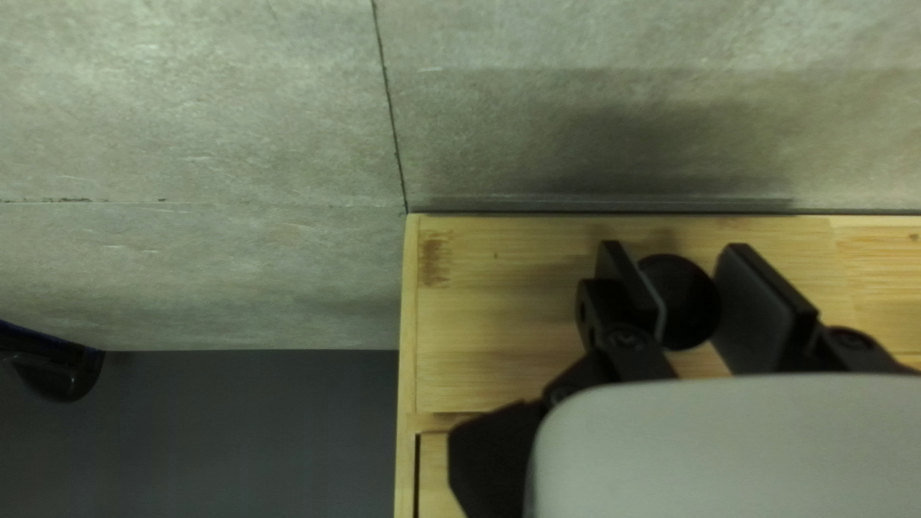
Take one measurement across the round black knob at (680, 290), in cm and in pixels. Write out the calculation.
True size ≈ 2.9 cm
Endpoints: (670, 254), (697, 345)
Apparent size = √((697 - 670)² + (345 - 254)²) = 95 px
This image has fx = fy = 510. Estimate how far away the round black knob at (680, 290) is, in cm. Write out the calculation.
Distance from the camera = focal length · true size / apparent size = 510 · 2.9 / 95 = 15.6 cm
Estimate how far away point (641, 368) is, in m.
0.106
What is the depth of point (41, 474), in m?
0.477
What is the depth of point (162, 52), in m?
0.127
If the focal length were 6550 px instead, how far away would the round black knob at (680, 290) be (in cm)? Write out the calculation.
Distance from the camera = focal length · true size / apparent size = 6550 · 2.9 / 95 = 199.9 cm
